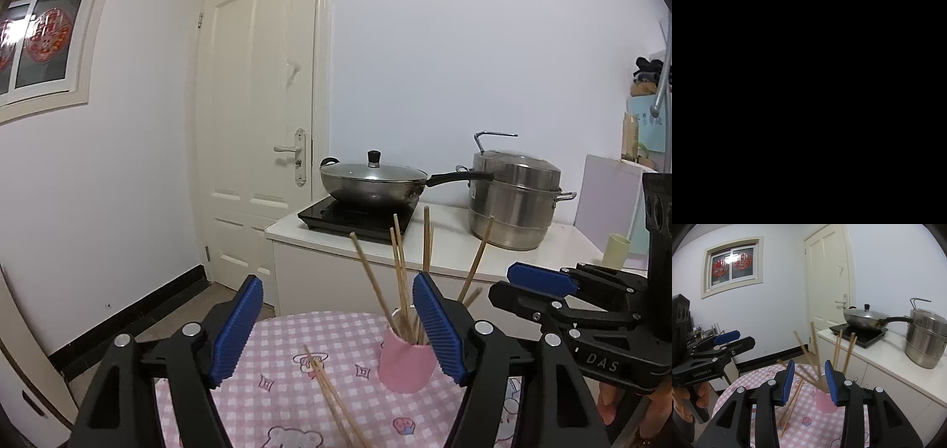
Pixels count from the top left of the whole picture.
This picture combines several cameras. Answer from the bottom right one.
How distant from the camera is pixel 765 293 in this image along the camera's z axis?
4.587ft

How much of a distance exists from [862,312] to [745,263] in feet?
5.66

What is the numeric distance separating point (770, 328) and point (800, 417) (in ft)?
5.00

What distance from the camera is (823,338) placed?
667 millimetres

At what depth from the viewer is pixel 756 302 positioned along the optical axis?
137.7 cm

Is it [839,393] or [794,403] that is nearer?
[839,393]

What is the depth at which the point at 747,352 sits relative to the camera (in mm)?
1519

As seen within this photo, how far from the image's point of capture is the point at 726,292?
109.1 centimetres

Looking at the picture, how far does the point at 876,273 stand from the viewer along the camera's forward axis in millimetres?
624

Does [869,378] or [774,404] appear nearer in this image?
[774,404]

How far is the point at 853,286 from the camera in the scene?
2.864ft

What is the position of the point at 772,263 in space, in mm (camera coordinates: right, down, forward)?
(-559, -1111, 1275)

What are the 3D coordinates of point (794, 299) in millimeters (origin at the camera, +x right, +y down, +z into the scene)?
(-247, -593, 1639)

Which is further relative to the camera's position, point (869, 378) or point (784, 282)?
point (784, 282)

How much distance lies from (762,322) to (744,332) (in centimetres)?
32.6

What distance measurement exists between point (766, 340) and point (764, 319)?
1.149 feet

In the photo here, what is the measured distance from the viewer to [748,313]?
136.0cm
